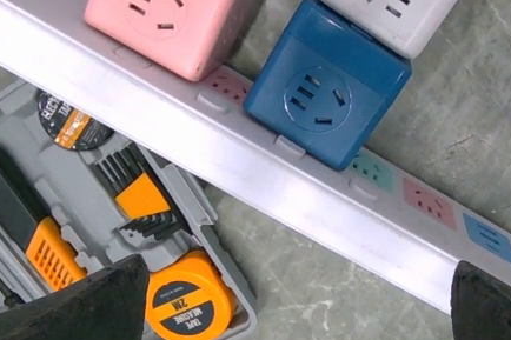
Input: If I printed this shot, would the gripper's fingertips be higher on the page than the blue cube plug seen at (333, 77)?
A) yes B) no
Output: B
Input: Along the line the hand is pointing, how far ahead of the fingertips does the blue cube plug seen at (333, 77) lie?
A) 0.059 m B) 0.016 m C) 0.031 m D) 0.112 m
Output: D
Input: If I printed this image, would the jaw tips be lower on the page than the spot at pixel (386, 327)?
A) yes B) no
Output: B
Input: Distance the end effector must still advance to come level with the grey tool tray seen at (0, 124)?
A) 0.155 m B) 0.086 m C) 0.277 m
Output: A
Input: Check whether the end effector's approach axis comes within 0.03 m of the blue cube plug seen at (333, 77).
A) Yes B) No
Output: A
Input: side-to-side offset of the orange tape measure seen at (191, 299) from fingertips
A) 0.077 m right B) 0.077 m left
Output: B
